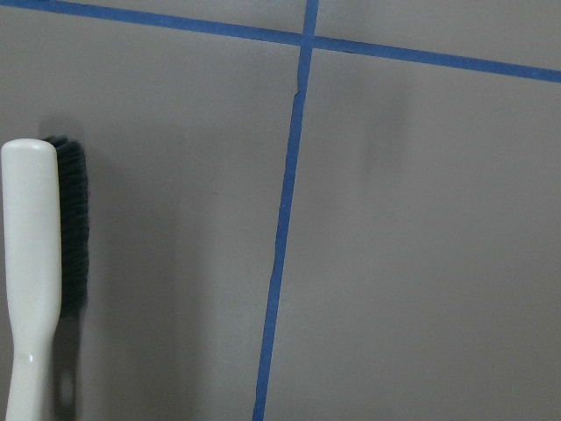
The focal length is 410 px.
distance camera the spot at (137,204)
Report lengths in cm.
34.8
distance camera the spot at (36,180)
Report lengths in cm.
29.8
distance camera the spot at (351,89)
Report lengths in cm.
34.7
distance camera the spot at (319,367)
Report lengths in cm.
36.4
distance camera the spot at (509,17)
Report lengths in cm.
34.7
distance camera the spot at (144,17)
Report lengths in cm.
33.6
